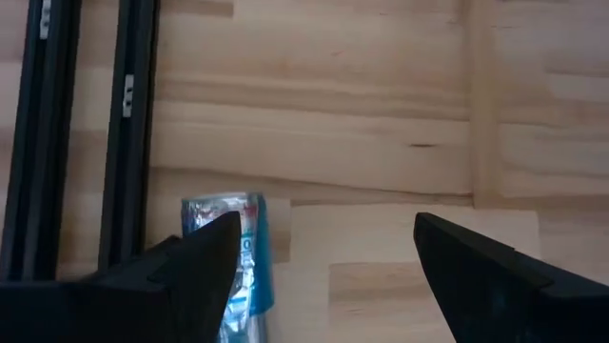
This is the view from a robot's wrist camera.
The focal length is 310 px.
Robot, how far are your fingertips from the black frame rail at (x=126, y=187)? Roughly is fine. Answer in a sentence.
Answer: Measured from the fingertips, the black frame rail at (x=126, y=187) is 15 cm away.
